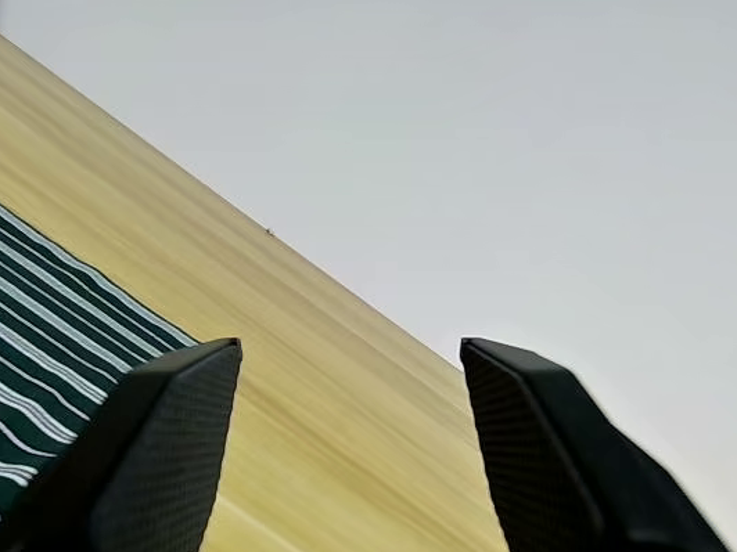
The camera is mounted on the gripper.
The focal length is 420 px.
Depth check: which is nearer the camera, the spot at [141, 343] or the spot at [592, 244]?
The spot at [141, 343]
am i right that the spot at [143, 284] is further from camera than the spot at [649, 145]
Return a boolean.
False
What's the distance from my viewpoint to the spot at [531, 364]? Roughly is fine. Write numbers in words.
Seventy-four millimetres
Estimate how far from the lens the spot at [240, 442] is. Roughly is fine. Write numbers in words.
Two hundred sixty-eight millimetres
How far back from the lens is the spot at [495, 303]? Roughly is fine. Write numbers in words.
Seven hundred twenty-one millimetres
